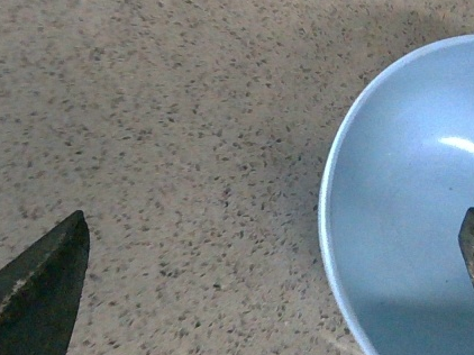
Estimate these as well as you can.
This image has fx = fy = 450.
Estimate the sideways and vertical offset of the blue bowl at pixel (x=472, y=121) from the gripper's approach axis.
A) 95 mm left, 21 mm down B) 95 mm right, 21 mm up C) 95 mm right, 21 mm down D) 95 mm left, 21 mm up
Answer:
C
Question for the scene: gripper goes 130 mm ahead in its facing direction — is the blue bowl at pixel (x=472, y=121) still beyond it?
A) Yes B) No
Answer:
B
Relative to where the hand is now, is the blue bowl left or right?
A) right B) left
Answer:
A
